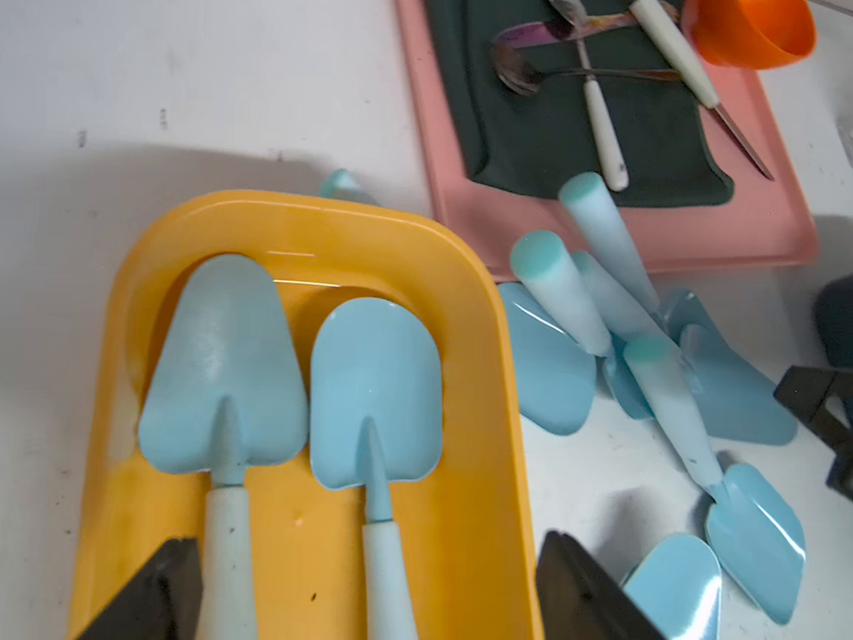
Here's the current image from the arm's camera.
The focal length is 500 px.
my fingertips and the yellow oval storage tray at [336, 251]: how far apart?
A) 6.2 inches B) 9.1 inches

A

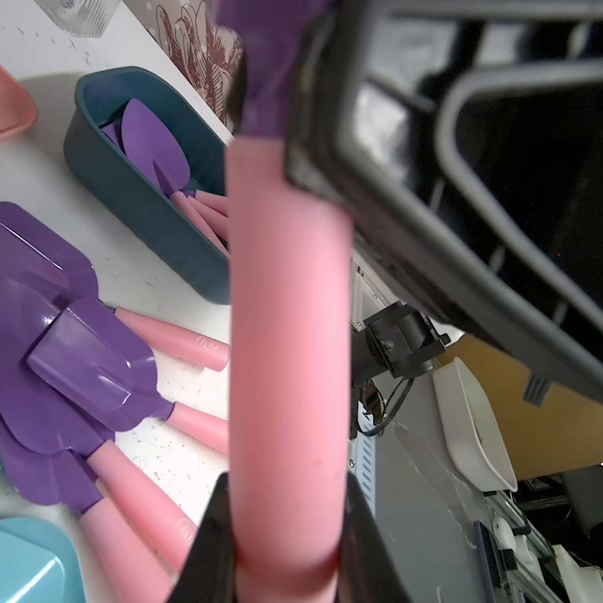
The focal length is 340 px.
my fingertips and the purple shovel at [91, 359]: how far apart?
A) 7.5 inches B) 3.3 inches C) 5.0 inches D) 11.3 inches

A

